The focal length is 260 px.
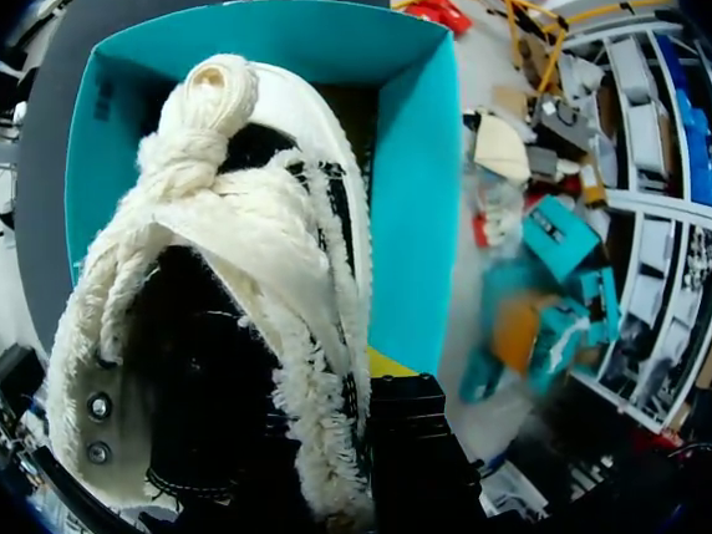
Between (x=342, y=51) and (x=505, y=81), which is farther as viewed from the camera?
(x=505, y=81)

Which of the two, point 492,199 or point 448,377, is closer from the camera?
point 492,199

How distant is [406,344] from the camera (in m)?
0.24

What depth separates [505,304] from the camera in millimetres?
1127

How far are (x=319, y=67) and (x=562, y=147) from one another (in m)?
1.41

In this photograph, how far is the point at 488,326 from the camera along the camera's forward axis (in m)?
1.29

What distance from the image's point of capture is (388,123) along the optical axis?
0.776 feet

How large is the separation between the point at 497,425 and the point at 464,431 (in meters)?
0.40

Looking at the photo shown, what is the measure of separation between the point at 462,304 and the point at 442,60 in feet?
4.12

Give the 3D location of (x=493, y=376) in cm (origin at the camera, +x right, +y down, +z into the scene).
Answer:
(89.4, 72.4, 145.2)

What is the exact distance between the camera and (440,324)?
19.3cm

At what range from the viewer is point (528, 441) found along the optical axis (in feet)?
5.87

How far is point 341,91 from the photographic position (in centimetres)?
25.4

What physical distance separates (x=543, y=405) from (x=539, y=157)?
2.11m

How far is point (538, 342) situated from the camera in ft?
2.94

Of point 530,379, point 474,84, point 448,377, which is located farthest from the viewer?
point 448,377

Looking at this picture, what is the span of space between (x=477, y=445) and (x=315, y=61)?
2.53 m

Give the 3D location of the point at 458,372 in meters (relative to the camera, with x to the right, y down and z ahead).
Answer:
(0.604, 0.630, 1.391)

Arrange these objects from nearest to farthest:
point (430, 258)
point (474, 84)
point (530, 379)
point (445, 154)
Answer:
point (445, 154) → point (430, 258) → point (530, 379) → point (474, 84)

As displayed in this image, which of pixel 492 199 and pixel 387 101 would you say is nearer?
pixel 387 101

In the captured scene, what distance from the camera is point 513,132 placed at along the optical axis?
37.18 inches

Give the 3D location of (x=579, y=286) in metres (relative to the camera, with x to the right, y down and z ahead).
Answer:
(1.007, 0.102, 0.872)

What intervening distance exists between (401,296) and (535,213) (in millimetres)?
1243
